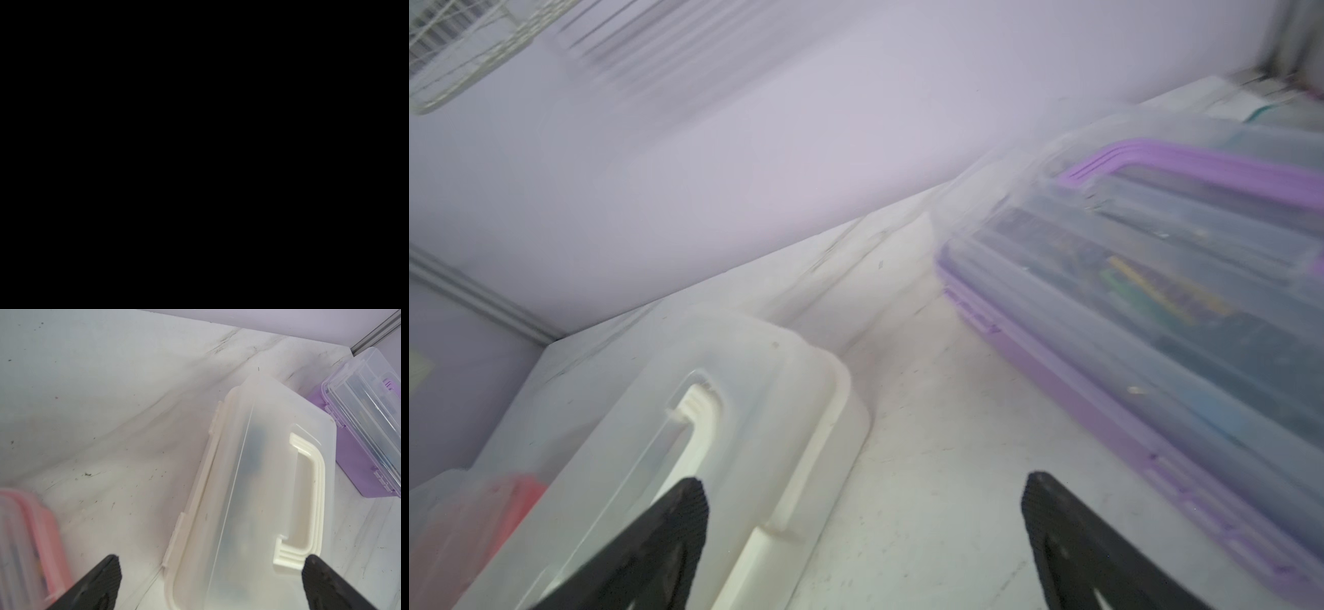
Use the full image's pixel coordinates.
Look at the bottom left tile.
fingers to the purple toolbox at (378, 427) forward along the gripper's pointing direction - 285 millimetres.
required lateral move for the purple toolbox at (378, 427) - Right.
